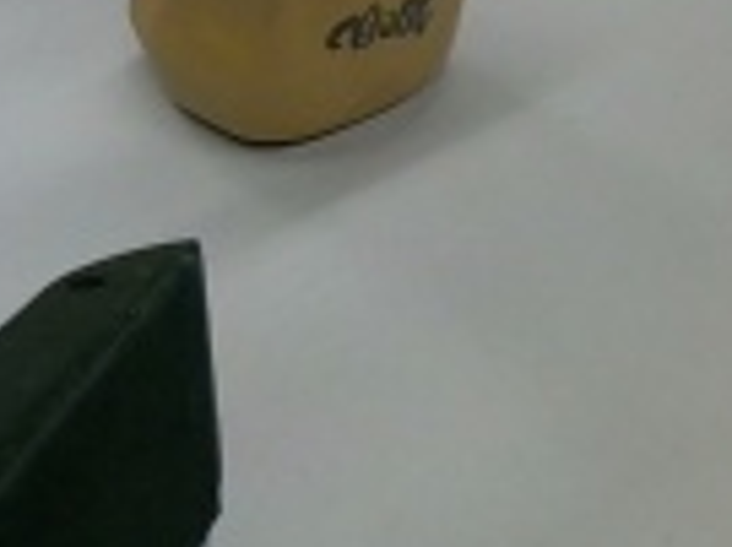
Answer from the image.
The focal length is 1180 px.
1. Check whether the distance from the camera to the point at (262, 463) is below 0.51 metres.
yes
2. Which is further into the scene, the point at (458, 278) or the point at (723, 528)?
the point at (458, 278)
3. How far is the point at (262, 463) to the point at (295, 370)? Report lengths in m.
approximately 0.024 metres
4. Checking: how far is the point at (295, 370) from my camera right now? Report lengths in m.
approximately 0.251 metres
